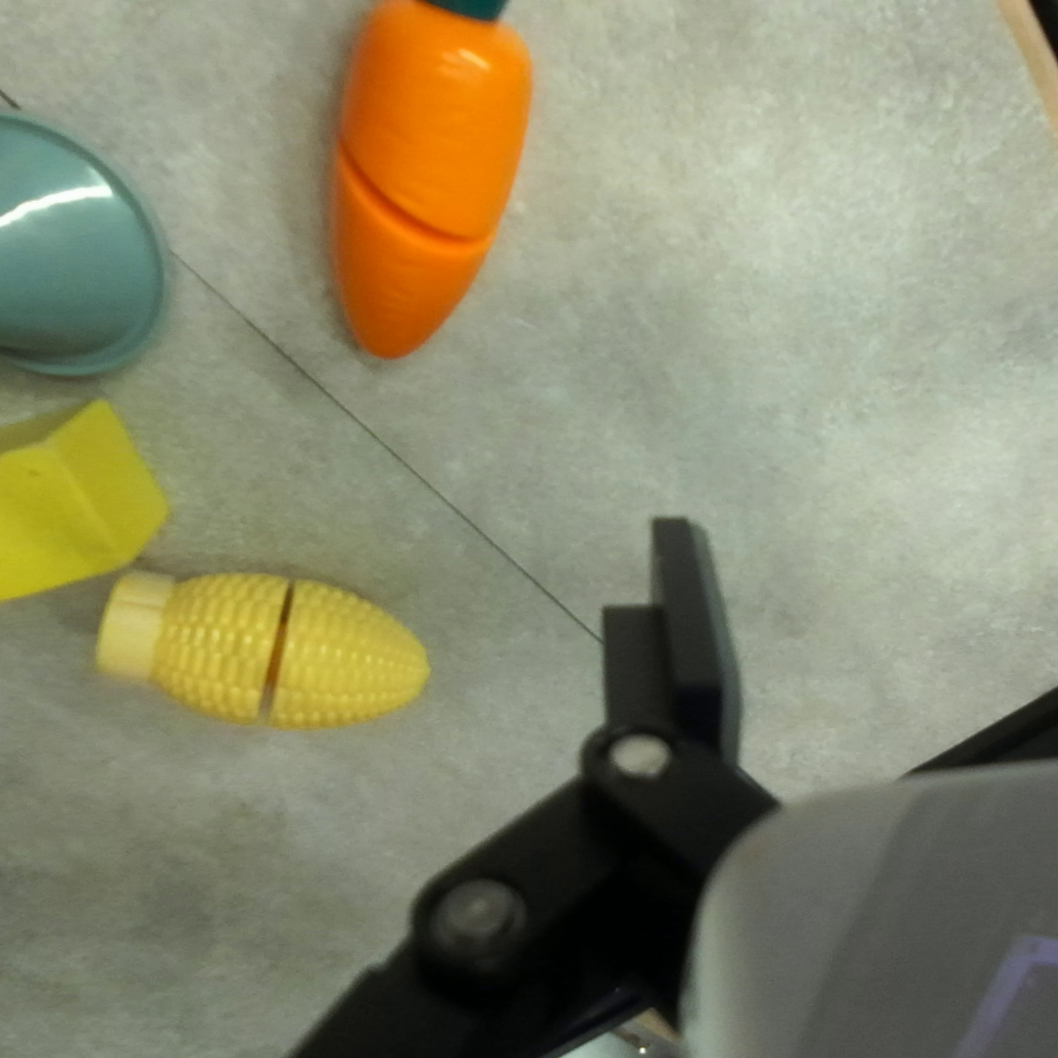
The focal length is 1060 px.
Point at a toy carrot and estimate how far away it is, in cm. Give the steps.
Position in the image: (429, 159)
Edges: (334, 165), (511, 187)
Span in pixels = sqrt((511 - 334)^2 + (187 - 165)^2) = 178 px
True span ≈ 3.3 cm
Depth = focal length * true span / span in pixels = 1060 * 3.3 / 178 = 19.7 cm
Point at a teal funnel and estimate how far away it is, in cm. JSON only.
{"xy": [35, 257], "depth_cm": 19.9}
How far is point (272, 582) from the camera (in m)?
0.26
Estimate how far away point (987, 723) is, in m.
0.34
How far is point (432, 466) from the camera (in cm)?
26.2
